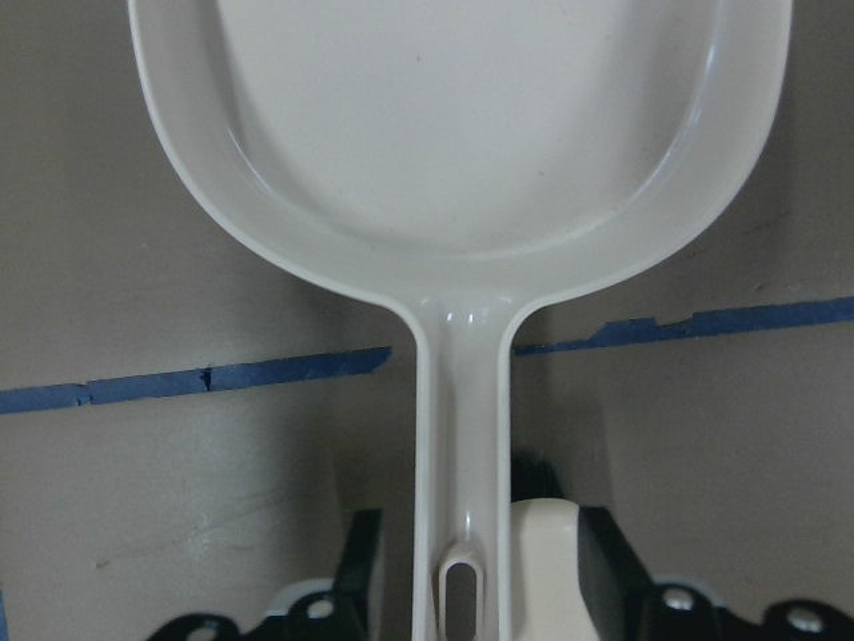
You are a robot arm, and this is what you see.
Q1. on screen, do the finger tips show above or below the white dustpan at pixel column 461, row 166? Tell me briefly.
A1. In the image, the finger tips are below the white dustpan at pixel column 461, row 166.

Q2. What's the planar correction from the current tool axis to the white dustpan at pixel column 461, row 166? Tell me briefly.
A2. Shift 0.1 centimeters left and 10.8 centimeters up.

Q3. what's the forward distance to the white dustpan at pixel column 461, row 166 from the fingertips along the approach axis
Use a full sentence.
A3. The axial distance from the jaws to the white dustpan at pixel column 461, row 166 is 9.2 centimeters.

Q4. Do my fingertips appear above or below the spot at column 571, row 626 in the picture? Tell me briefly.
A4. The fingertips appear above the spot at column 571, row 626 in the picture.

